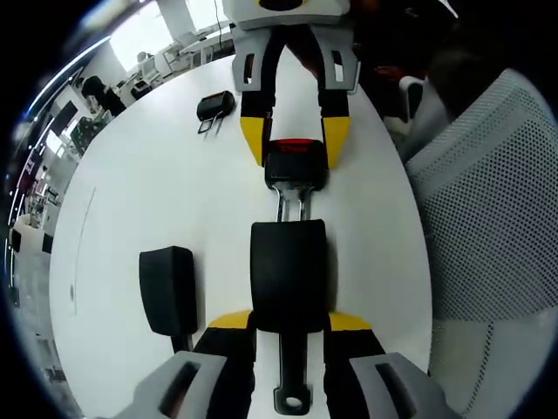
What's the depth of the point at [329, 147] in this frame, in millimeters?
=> 142 mm
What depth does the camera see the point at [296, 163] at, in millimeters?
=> 144 mm
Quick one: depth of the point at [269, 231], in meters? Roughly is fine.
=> 0.12 m
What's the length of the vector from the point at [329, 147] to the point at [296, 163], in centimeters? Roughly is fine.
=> 3 cm
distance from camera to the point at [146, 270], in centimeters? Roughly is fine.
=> 12 cm
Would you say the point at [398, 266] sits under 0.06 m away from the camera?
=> no
